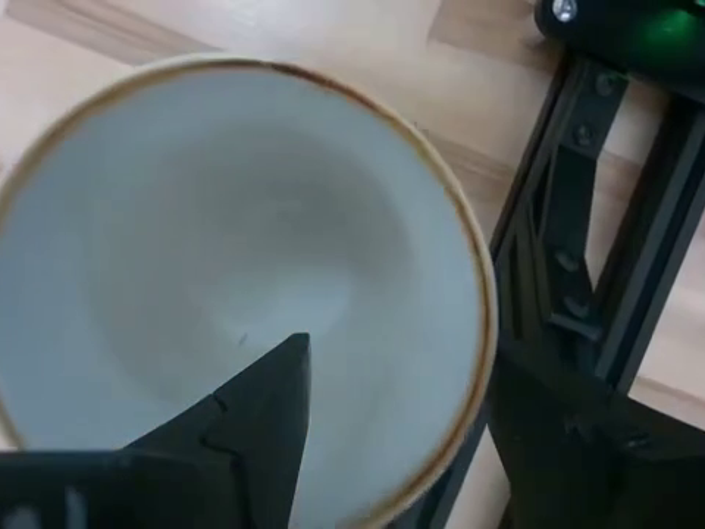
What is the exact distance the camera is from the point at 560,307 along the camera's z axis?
15.2cm

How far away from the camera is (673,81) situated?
18.8 cm

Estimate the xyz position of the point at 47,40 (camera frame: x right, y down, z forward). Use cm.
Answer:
(-12.0, -8.8, 18.6)

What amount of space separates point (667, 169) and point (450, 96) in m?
0.10

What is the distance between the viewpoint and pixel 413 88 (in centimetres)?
20.2

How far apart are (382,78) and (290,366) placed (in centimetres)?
15.1

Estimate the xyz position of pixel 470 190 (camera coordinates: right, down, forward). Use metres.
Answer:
(0.052, -0.032, 0.210)

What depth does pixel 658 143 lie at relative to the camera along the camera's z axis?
21.2cm

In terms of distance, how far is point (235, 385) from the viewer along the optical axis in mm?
77

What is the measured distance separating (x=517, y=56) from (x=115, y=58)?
16.6cm

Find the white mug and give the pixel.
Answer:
[229,279]

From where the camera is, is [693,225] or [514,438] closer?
[514,438]

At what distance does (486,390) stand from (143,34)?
18.6 centimetres

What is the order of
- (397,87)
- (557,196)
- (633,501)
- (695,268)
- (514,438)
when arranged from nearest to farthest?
1. (633,501)
2. (514,438)
3. (557,196)
4. (397,87)
5. (695,268)

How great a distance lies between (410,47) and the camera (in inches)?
7.85

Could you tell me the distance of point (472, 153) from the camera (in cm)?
20.7

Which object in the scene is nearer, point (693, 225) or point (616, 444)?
point (616, 444)

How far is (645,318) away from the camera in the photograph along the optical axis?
205 millimetres
